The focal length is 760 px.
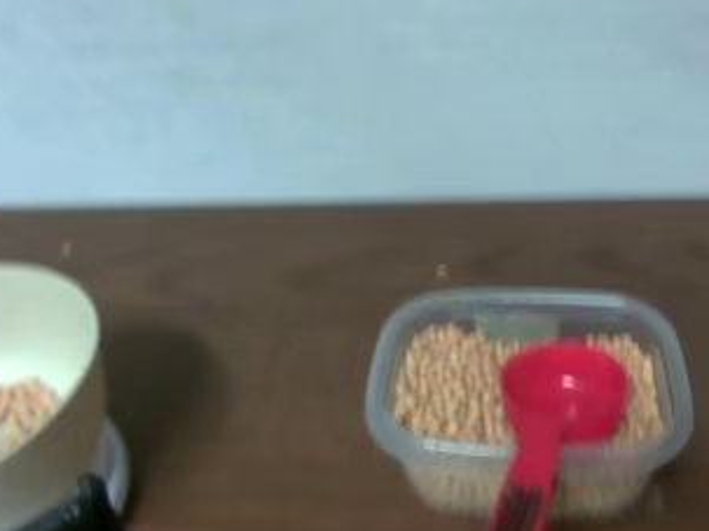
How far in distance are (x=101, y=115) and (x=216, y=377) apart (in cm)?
25.8

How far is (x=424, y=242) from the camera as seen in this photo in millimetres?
595

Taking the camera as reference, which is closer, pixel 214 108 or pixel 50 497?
pixel 50 497

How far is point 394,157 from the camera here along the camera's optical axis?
2.050ft

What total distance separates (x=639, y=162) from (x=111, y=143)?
0.431m

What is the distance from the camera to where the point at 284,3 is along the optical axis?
0.561 m

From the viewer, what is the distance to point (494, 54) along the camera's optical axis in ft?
1.836

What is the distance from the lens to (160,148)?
25.64 inches

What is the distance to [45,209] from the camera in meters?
0.696

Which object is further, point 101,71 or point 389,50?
point 101,71

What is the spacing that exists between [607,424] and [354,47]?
35.0cm

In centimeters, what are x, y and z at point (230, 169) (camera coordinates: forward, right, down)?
(65.3, -9.9, -7.9)

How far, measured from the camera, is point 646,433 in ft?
1.159

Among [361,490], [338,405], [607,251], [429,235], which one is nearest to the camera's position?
[361,490]

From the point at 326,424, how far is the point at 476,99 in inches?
10.99

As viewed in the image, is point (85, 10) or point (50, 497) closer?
point (50, 497)

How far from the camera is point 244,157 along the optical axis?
2.115ft

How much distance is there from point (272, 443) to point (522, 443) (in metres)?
0.173

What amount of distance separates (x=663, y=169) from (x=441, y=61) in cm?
20.3

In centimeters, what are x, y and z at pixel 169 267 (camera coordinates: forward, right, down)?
(60.4, -13.6, 0.2)

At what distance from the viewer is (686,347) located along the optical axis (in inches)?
18.44

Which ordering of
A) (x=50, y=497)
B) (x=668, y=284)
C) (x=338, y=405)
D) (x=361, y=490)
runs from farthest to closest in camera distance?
(x=668, y=284)
(x=338, y=405)
(x=361, y=490)
(x=50, y=497)

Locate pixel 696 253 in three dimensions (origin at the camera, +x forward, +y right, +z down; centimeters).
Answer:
(54.6, 26.0, -0.9)
